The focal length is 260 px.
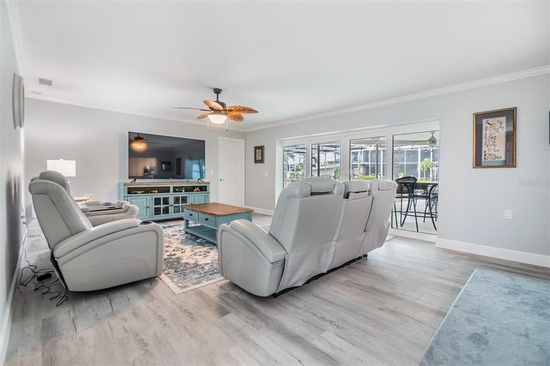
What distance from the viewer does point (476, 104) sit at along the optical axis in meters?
3.56

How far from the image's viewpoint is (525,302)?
204cm

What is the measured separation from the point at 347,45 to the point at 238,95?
210 centimetres

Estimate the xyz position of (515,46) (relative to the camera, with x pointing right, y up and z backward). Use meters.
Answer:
(2.42, 1.37, -2.58)

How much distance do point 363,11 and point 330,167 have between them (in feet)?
12.7

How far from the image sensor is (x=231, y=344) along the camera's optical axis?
158 cm

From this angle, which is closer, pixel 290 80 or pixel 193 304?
pixel 193 304

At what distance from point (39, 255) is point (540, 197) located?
20.2ft

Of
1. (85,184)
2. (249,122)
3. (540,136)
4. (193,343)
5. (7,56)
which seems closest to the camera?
(193,343)

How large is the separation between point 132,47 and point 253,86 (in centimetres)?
161

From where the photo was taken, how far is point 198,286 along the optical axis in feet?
7.79

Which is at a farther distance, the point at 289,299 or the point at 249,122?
the point at 249,122

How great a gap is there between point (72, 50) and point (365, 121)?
4.32 meters

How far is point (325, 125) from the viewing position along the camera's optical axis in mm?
5398

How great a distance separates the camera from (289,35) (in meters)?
2.40

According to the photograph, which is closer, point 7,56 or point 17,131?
point 7,56

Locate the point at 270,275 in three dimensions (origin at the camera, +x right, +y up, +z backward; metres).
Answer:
(-0.03, -0.70, -1.94)

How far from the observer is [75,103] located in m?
4.66

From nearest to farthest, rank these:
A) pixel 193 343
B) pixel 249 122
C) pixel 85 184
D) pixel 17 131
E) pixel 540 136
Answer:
pixel 193 343 → pixel 17 131 → pixel 540 136 → pixel 85 184 → pixel 249 122

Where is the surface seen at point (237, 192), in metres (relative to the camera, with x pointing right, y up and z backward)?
(-1.07, -0.28, -7.25)

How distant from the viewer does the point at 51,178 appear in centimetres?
268

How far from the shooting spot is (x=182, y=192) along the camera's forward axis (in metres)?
5.73

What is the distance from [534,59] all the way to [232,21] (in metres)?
3.28
